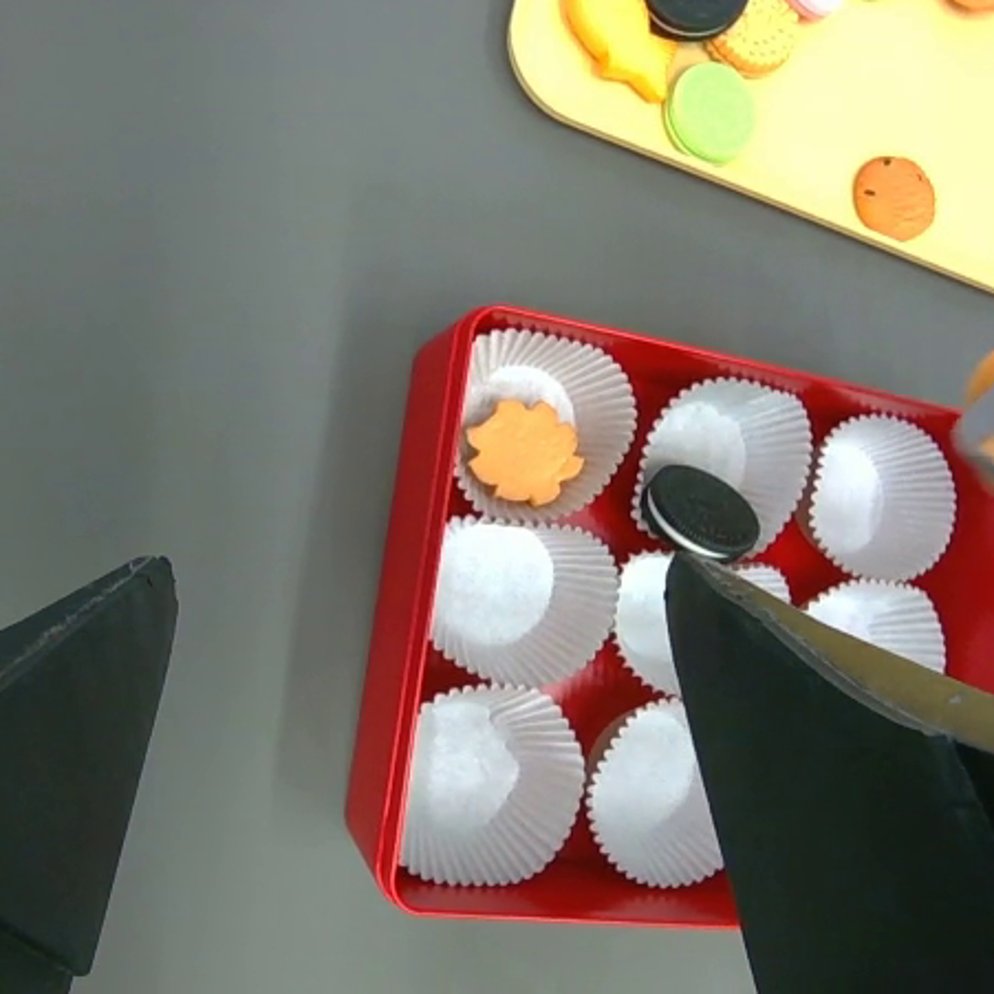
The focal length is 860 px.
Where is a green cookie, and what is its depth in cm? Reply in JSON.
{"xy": [712, 102], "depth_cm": 37.2}
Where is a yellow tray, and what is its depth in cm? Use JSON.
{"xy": [977, 95], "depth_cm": 41.9}
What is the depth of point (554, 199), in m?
0.358
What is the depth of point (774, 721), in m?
0.102
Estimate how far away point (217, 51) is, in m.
0.326
